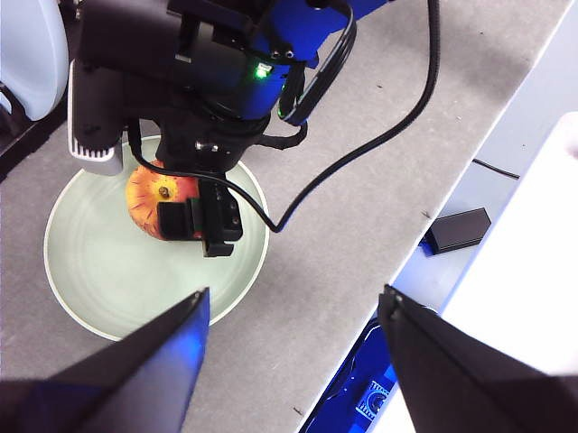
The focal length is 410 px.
Can you tell how far the plate near 99,288 is from the camera? Answer in cm. Leave out the unit.
38.4
Say the depth of the apple near 154,191. Answer in cm. Leave out the unit.
34.1
Estimate the camera's range to the spot at pixel 451,336. Answer in cm. Leave out the unit.
9.5
Estimate how far from the lens the spot at pixel 502,308 is. Answer in cm. Leave out the unit.
36.6
Tell me the distance from the viewpoint to the spot at pixel 311,152. Answer in cm. Leave out the unit.
44.3
What distance separates the spot at pixel 71,68 from the camera? Answer in cm. Leave out the unit.
22.7
Find the real distance, not the image one, between the apple near 154,191 and the plate near 99,288. Answer in cm. Leave out the unit.
11.8
Assess if the spot at pixel 175,43 is at a larger distance from the camera than the spot at pixel 459,304.
No.
